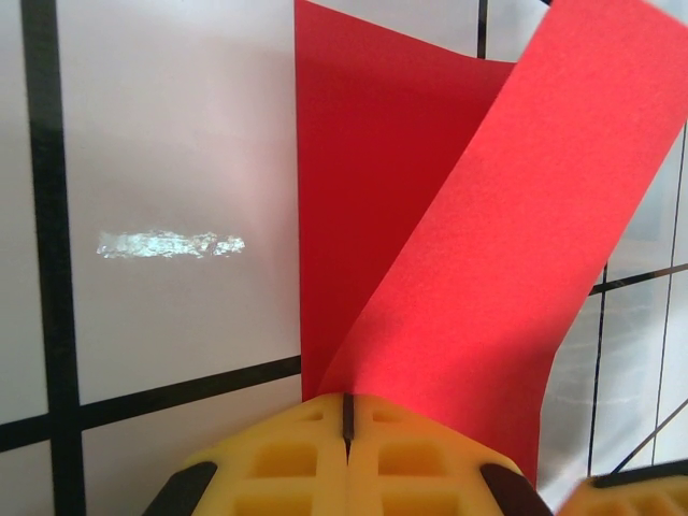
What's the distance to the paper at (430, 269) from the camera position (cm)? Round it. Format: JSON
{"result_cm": 10}
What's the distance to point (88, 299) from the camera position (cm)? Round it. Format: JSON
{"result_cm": 6}
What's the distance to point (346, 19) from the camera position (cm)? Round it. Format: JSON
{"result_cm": 9}
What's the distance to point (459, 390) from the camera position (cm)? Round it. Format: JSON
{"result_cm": 12}
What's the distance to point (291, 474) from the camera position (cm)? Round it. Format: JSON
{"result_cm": 7}
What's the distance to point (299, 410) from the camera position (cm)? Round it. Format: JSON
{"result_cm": 8}
